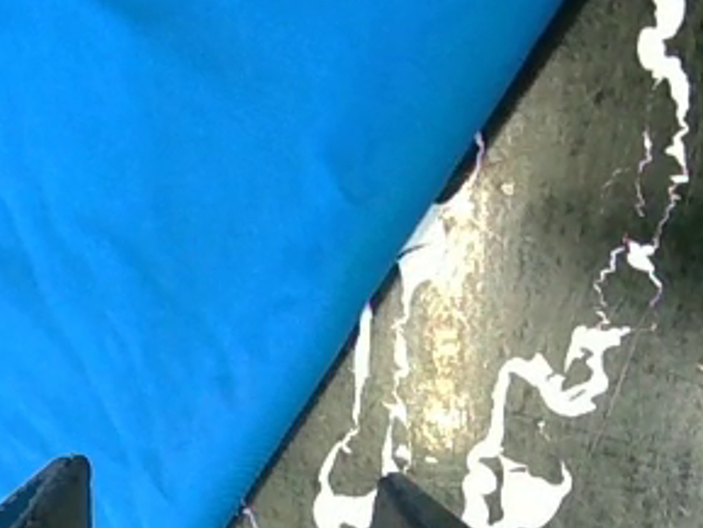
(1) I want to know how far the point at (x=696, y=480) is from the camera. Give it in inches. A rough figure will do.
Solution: 8 in
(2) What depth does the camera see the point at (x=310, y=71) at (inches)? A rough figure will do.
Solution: 8 in
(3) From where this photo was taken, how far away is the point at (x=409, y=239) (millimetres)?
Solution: 210 mm
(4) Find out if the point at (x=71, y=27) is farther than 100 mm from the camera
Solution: yes
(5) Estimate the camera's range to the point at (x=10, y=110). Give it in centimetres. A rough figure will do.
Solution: 26 cm
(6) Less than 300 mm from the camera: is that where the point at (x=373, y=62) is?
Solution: yes
